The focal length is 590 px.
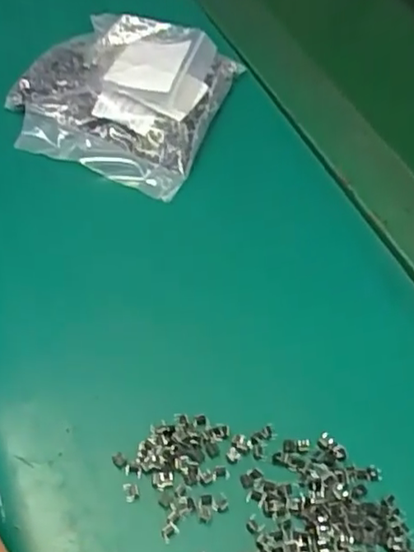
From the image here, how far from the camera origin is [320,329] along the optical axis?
52.3 cm

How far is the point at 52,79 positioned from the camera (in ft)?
1.579

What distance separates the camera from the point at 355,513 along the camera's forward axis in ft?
0.972

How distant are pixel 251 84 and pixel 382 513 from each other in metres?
0.363

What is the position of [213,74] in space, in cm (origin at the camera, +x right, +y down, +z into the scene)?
(0.2, -15.0, 51.3)

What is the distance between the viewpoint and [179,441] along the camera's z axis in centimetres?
31.2

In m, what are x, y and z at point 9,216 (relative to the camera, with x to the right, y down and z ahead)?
(-0.389, -0.109, 1.185)

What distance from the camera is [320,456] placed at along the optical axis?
31.8cm

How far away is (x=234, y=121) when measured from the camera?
0.504 meters

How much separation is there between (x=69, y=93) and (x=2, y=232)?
0.799 meters

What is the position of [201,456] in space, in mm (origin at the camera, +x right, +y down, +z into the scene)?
(-3, 99, 311)

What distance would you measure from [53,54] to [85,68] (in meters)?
0.036

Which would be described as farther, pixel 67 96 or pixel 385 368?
pixel 385 368

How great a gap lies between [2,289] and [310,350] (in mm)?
964

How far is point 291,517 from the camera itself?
29.2 centimetres

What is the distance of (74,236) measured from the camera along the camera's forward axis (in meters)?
1.213

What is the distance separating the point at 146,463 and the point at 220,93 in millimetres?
319

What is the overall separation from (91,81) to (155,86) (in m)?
0.048

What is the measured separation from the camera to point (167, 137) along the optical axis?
468mm
